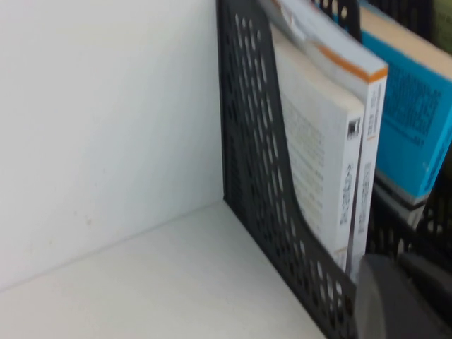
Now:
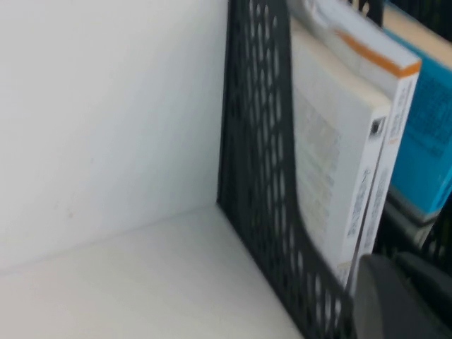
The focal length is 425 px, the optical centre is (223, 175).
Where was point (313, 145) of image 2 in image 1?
[302, 144]
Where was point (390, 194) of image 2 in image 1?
[381, 181]
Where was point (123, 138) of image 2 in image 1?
[131, 147]
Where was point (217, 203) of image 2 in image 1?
[224, 199]
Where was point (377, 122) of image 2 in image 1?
[353, 123]
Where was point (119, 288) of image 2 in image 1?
[139, 285]
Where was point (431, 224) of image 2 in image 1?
[422, 207]
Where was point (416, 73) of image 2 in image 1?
[384, 77]
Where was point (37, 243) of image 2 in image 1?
[60, 249]
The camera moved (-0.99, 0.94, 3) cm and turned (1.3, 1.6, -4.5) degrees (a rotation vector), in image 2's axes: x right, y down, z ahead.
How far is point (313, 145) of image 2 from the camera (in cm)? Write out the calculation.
Match in image 1: (302, 144)
Lens distortion: small
Corrected for the turn = (302, 144) rotated by (-1.3, -1.6, 4.5) degrees = (291, 160)
Parallax in x = 291 - 313 = -22 px
Pixels from centre = 291 - 223 = 68 px
Depth = (focal length × move right - pixels from centre × move ahead) / parallax = (425 × (-0.99) - 68 × 3) / (-22) = (-420.75 - 204) / (-22) = -624.75 / (-22) = 28.4 cm
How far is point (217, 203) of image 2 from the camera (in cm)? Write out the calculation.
Match in image 1: (224, 199)
Lens distortion: small
Corrected for the turn = (224, 199) rotated by (-1.3, -1.6, 4.5) degrees = (210, 208)
Parallax in x = 210 - 217 = -7 px, too small to triangulate
Estimated depth ≈ 51.9 cm
